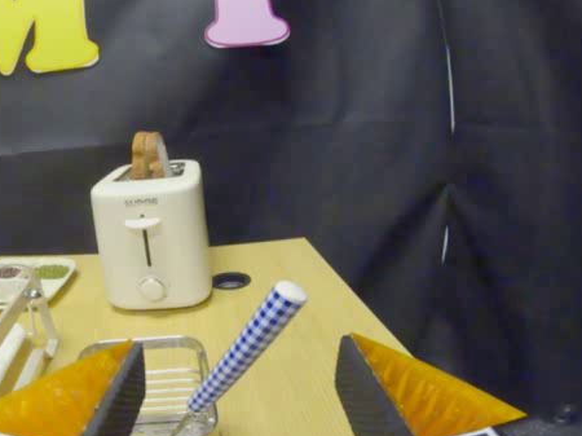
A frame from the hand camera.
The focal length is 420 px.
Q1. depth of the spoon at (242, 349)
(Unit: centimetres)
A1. It's roughly 15.3 cm from the lens.

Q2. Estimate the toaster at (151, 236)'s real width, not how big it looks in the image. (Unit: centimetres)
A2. My estimate is 12.2 cm.

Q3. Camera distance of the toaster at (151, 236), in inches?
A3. Looks like 16.9 in.

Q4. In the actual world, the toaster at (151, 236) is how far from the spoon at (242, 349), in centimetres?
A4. ~29.2 cm

